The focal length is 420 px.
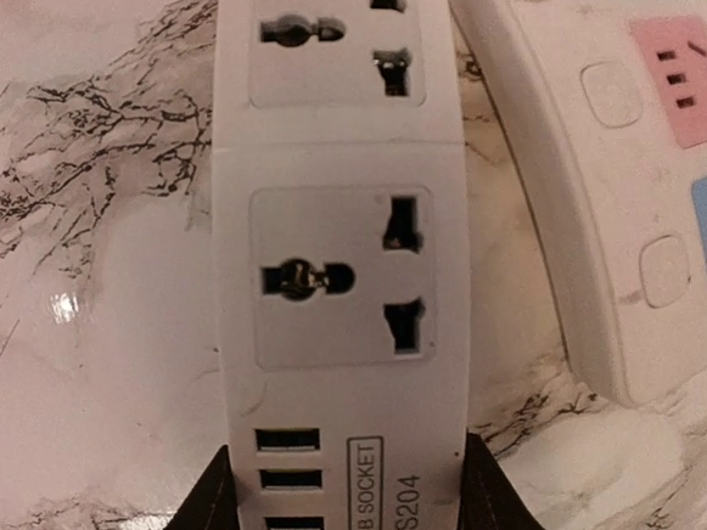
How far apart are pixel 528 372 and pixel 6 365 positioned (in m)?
0.17

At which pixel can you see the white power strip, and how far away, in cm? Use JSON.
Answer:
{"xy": [342, 270], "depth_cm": 7.2}

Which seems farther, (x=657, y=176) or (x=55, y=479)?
(x=55, y=479)

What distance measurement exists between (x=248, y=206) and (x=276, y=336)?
0.076ft

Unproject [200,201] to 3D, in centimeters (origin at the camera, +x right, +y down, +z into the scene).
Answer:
(-4.2, -1.7, 10.9)

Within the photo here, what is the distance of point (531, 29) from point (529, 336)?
7.9 centimetres

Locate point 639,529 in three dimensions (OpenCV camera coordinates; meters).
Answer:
(0.110, 0.101, 0.113)

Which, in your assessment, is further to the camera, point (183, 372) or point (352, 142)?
point (183, 372)

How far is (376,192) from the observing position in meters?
0.07

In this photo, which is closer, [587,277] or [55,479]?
[587,277]

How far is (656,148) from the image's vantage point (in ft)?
0.26

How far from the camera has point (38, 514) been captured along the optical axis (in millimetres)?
115

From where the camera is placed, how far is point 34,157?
0.11 metres

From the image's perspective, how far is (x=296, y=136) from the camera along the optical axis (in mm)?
71

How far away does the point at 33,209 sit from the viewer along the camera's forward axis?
0.360ft

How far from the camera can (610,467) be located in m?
0.11

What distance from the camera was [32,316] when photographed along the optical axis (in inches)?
4.37

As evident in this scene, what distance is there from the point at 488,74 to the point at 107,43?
11.8cm
